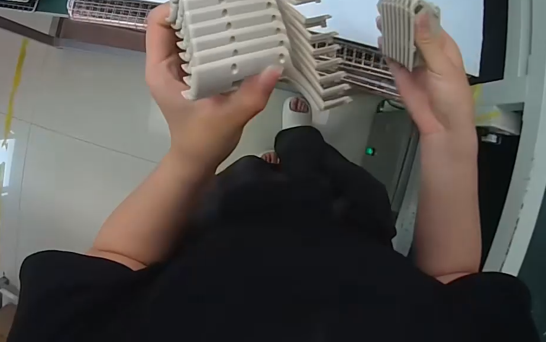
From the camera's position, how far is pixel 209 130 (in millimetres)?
221

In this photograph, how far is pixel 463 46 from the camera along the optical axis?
434 millimetres

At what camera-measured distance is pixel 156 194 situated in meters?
0.29

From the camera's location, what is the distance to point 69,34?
1323 mm

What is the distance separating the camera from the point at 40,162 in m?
1.46

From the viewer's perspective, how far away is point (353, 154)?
1374 mm

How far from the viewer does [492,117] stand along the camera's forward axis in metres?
0.65

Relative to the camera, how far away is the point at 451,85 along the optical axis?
0.28m

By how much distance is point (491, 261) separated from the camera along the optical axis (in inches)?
21.57
